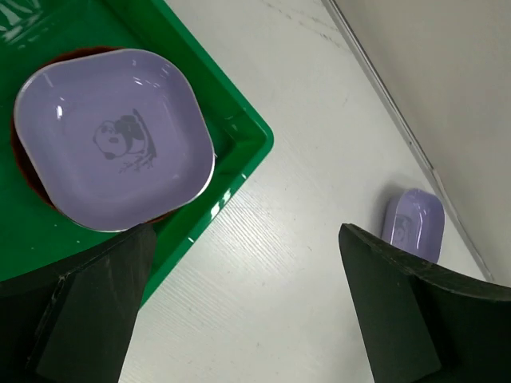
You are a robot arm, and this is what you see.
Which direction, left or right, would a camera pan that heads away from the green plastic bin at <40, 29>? right
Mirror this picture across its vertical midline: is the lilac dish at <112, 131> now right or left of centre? right
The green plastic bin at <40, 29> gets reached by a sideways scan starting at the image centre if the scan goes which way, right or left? left
